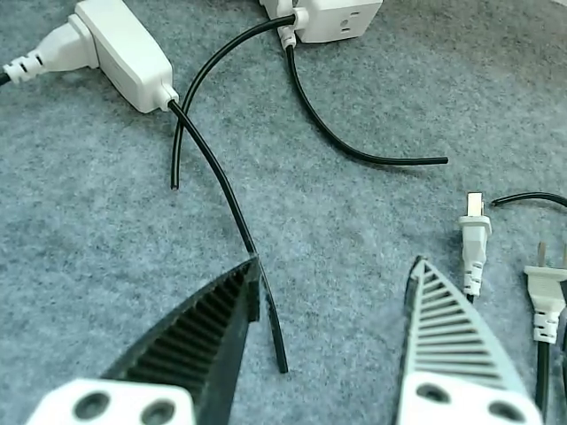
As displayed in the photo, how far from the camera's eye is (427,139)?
243 mm

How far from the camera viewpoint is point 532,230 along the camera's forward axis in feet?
0.78

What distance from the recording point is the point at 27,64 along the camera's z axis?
169 millimetres

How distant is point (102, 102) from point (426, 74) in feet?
0.65

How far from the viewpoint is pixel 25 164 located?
172mm

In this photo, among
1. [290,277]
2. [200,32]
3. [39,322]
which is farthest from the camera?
[200,32]

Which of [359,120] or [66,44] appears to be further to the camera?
[359,120]

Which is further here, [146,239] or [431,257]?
[431,257]

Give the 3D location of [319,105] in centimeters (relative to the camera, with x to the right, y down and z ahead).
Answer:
(2.1, -6.2, 22.9)

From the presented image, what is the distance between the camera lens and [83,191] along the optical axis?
0.573ft

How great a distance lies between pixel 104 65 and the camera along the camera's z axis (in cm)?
18.5

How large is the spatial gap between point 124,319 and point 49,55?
11.7 centimetres

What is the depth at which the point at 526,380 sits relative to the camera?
20.0cm

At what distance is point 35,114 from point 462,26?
0.931ft

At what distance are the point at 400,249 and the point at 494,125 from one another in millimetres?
123

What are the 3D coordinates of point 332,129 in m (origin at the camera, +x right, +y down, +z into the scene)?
(0.028, -0.047, 0.226)

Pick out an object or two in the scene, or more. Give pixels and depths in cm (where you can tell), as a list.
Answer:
- white outlet block (134, 62): 17.2 cm
- loose black cord (229, 199)

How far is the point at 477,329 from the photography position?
3.71 inches
